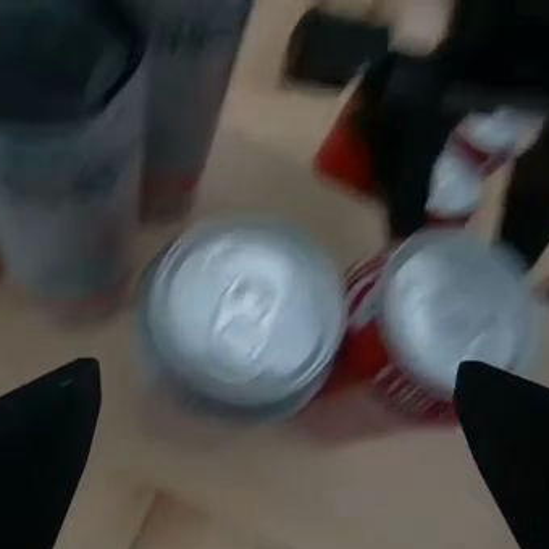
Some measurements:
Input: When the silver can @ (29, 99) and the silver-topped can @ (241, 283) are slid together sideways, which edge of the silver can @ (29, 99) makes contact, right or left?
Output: right
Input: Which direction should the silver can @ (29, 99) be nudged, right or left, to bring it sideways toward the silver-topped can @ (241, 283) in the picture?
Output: right
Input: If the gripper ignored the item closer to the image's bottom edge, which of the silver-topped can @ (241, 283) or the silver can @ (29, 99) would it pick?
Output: the silver can
